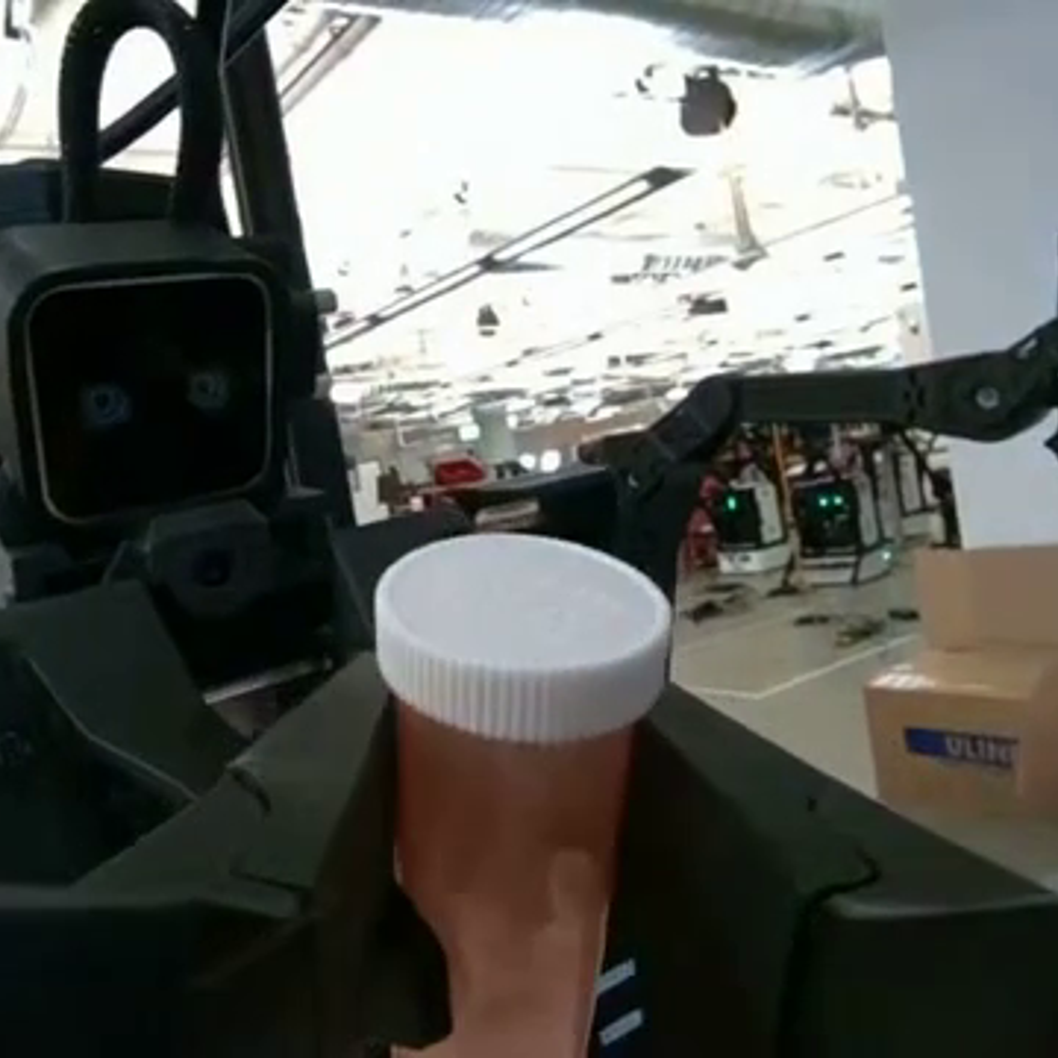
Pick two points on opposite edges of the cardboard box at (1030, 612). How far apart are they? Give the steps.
Real size: about 34.3 cm
Edges: (1029, 549), (1032, 648)
Size in the image = sqrt((1032 - 1029)^2 + (648 - 549)^2) = 99 px
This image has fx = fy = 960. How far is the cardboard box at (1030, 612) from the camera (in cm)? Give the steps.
Depth = focal length * real size / size in the image = 960 * 34.3 / 99 = 332.6 cm
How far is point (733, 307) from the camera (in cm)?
493.0
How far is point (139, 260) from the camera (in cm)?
19.2
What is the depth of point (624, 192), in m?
4.791
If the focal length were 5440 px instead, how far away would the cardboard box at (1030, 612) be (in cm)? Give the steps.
Depth = focal length * real size / size in the image = 5440 * 34.3 / 99 = 1884.8 cm
